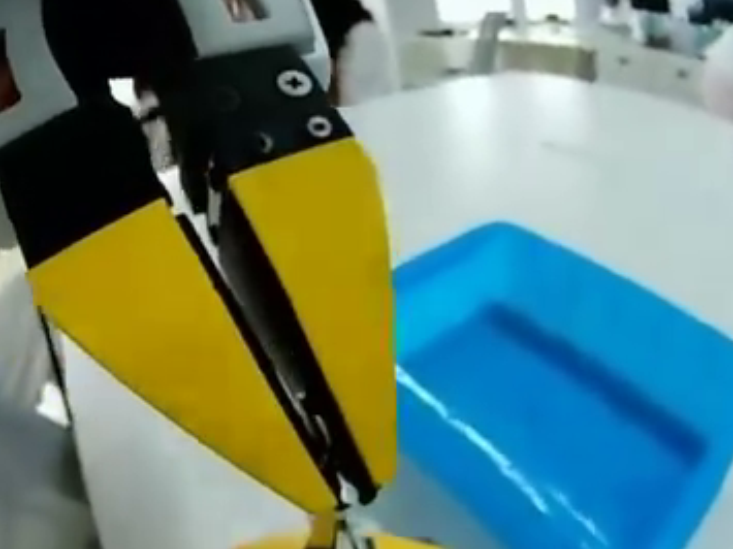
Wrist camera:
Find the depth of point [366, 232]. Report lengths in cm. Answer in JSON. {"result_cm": 6.3}
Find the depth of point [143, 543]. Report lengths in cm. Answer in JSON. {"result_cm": 15.2}
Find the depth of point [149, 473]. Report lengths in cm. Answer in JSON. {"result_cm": 18.7}
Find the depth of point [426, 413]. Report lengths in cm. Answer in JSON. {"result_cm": 15.1}
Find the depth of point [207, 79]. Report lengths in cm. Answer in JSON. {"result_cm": 6.2}
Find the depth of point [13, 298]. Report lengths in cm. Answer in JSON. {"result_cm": 71.1}
